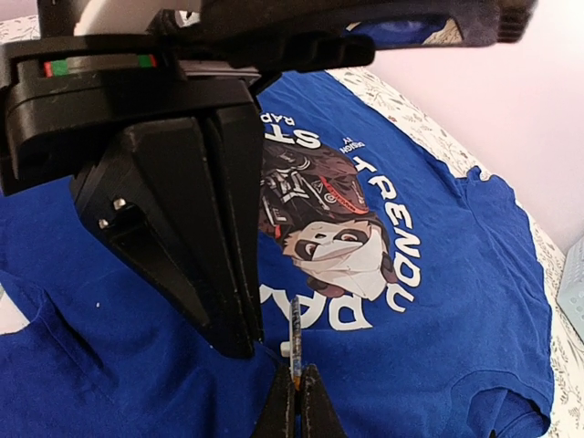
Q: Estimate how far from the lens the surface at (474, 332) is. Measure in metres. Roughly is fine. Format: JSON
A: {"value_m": 0.21}
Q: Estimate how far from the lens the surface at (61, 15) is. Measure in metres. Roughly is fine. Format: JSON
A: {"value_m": 0.06}
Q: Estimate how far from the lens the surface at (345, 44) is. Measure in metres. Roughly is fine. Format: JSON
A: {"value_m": 0.06}
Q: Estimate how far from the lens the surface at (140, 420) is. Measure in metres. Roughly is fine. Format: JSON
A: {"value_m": 0.11}
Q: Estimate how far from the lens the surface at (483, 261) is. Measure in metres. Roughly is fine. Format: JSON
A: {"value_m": 0.27}
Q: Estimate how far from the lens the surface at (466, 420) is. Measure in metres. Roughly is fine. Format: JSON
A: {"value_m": 0.15}
